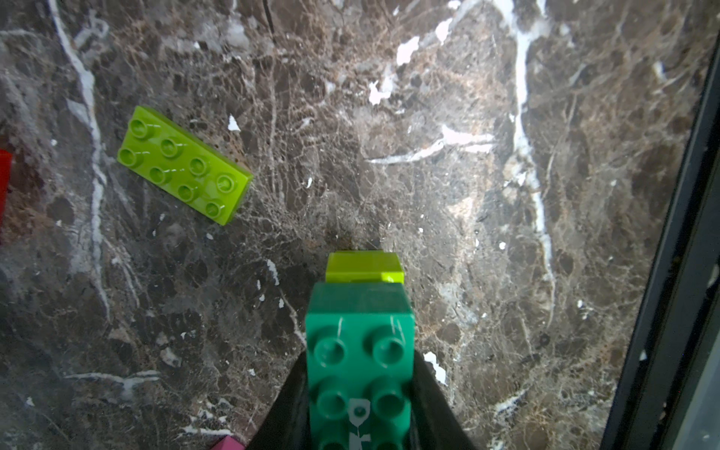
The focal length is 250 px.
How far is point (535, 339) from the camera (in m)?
0.18
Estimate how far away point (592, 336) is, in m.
0.18
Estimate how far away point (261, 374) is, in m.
0.19
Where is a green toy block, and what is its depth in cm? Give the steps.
Position in the image: (161, 152)
Opposite edges: (165, 191), (198, 139)
Size in the image = √((198 − 165)² + (191 − 139)²) = 62 px
Real size ≈ 3.3 cm
Distance = focal length × real size / size in the image = 250 × 3.3 / 62 = 13.3 cm
